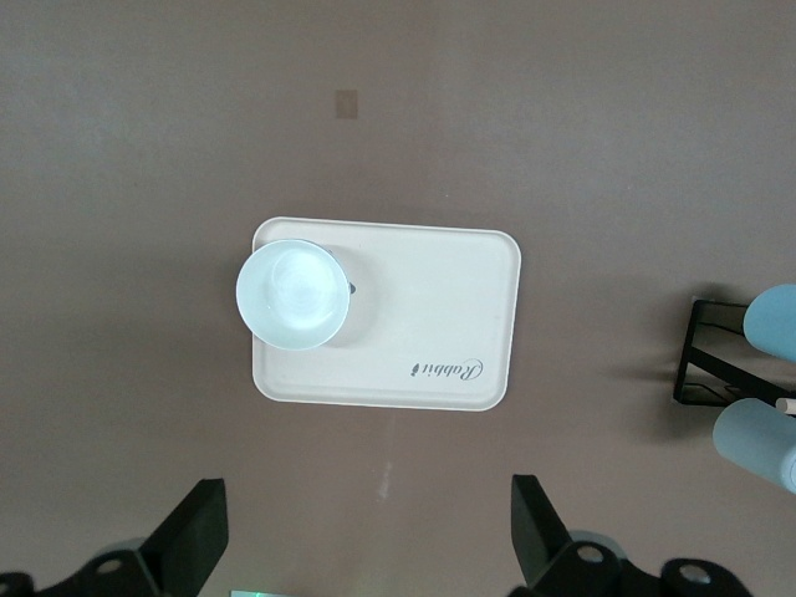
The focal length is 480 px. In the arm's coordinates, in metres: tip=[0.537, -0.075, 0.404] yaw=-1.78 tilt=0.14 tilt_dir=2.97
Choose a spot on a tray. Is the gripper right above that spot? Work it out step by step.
Tray: at (435, 311)
Going straight down, the gripper lands at: (390, 278)
Gap right in the image ≈ 0.052 m
Gap up in the image ≈ -0.040 m
Image right, in the arm's axes = (cos(yaw), sin(yaw)) = (cos(-1.78), sin(-1.78)) = (-0.208, -0.978)
Image up, in the arm's axes = (-sin(yaw), cos(yaw)) = (0.978, -0.208)
Move = gap right × image right + gap up × image up = 0.052 × (-0.208, -0.978) + (-0.040) × (0.978, -0.208) = (-0.050, -0.043) m
Goal = tip + move = (0.537, -0.075) + (-0.050, -0.043) = (0.487, -0.118) m
Length of the move = √((-0.050)² + (-0.043)²) = 0.066 m
Lined up (within 0.02 m)? 0.066 ≥ 0.02, so no
